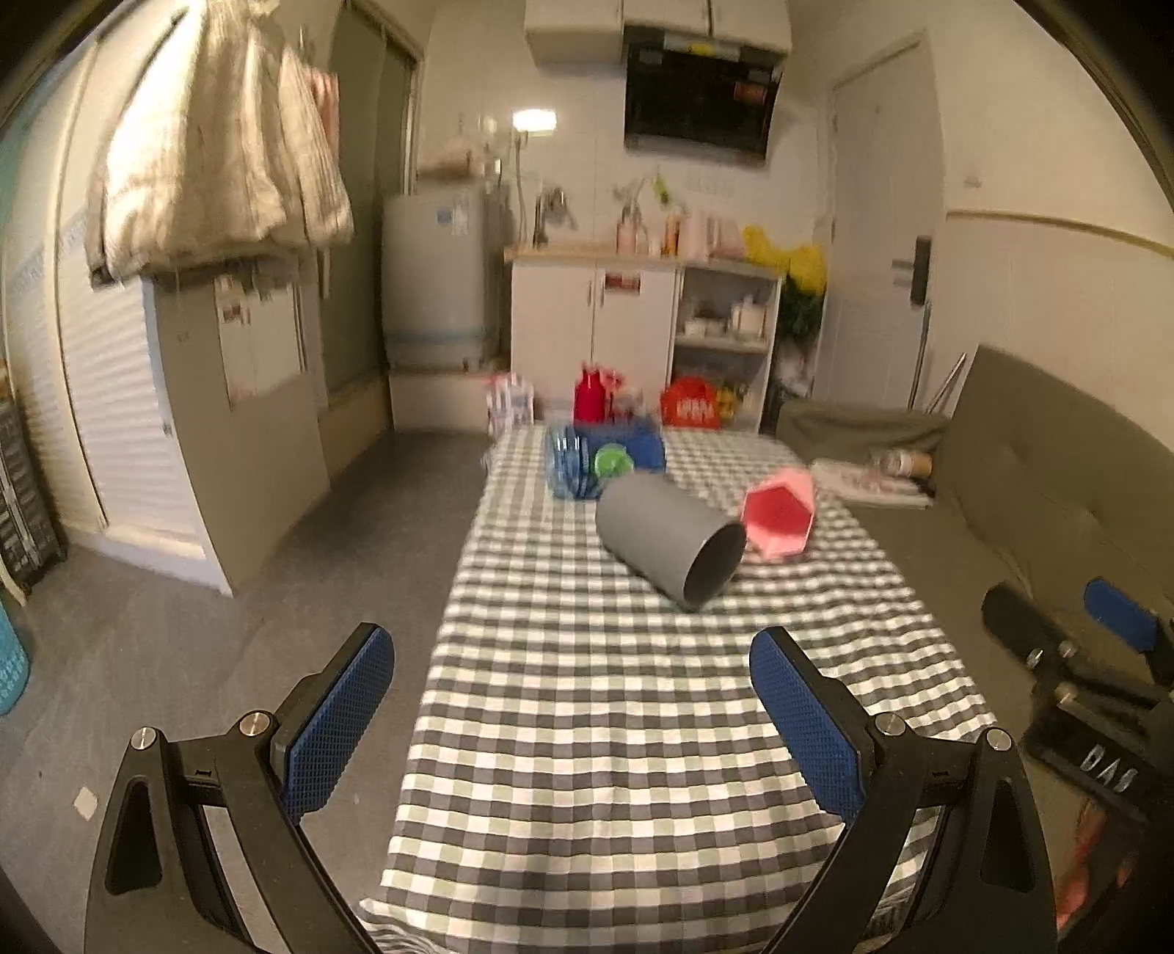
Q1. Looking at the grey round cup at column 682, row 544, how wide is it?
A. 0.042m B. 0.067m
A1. B.

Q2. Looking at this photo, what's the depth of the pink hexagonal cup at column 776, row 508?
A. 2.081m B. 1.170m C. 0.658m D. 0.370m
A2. D.

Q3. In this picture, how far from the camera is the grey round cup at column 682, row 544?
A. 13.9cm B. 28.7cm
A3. B.

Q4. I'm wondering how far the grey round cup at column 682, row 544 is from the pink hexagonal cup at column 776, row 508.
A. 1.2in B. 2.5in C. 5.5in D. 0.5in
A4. C.

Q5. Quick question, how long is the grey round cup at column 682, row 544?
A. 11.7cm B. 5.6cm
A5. A.

